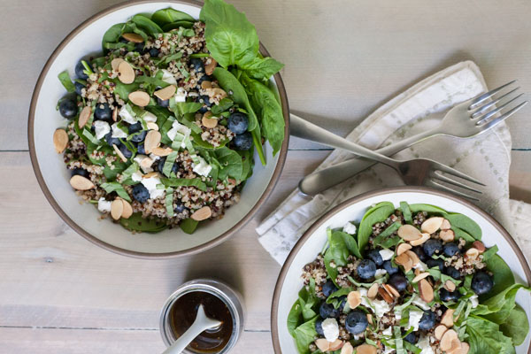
Estimate the fork handle at pixel (353, 166)'s real width, not how big it looks in the image. Give it in cm.

1.3

how wide would u say the fork tine at pixel (453, 182) is
Give it in cm.

0.3

Depth to the metal fork at pixel (450, 126), please. Give it in cm.

60.1

how far is the fork handle at pixel (353, 166) from the spinach leaf at pixel (372, 221) in real life
Give it in cm.

5.7

What is the depth value of the fork handle at pixel (353, 166) in cm?

60.3

